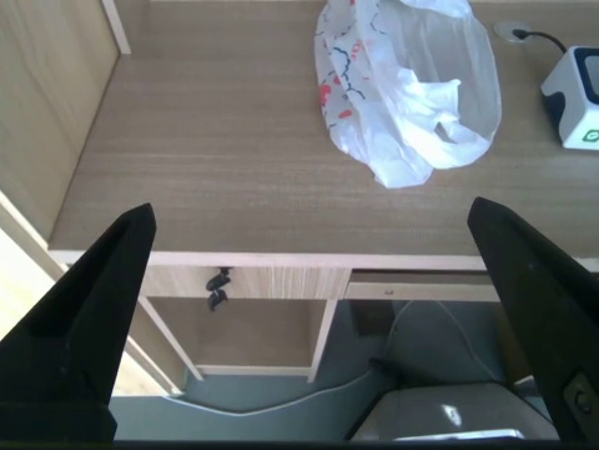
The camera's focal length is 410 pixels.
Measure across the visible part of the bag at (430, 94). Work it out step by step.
True size ≈ 20.7 cm
Endpoints: (320, 94), (499, 94)
Size in the image = 499 − 320 = 179 px
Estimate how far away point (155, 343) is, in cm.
76.2
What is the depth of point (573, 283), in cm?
8.9
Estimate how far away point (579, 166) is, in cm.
47.2
